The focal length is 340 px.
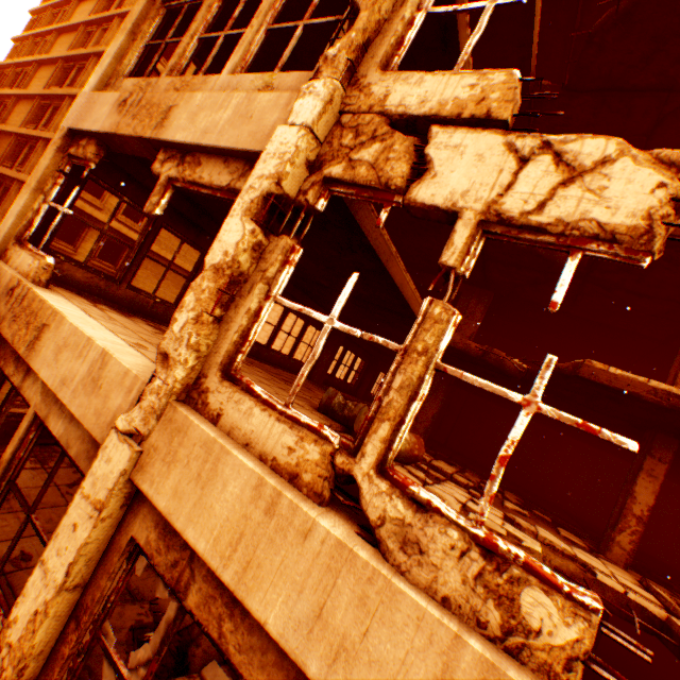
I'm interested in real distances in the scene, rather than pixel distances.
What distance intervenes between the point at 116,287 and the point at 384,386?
6.72m

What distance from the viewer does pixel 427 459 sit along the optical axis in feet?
27.2

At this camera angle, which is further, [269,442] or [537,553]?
[537,553]

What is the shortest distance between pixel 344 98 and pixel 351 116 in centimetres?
23

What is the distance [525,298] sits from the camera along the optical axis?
11086 mm

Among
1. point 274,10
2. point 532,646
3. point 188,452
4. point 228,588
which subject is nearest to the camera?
point 532,646

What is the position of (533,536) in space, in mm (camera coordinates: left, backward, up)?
(-3241, -5684, -3277)

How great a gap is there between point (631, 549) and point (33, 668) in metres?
9.05

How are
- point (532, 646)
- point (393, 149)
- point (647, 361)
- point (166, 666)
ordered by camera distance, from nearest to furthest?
1. point (532, 646)
2. point (393, 149)
3. point (166, 666)
4. point (647, 361)

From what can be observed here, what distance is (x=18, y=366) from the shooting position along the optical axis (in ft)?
13.6

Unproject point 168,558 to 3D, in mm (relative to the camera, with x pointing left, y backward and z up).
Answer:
(1255, -2486, -1597)

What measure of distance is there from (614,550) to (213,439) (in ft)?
27.3

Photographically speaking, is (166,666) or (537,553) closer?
(166,666)

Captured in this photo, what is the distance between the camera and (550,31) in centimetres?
923

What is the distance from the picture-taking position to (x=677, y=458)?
27.8 ft

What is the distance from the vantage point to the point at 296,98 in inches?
122

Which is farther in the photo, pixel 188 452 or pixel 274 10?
pixel 274 10

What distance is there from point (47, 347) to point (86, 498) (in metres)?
1.99

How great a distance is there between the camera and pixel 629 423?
757cm

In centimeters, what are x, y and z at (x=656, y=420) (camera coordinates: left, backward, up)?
(-603, -649, -153)

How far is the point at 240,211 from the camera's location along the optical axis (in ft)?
9.68

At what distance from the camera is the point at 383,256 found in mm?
5160

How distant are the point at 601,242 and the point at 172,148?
4.49 meters
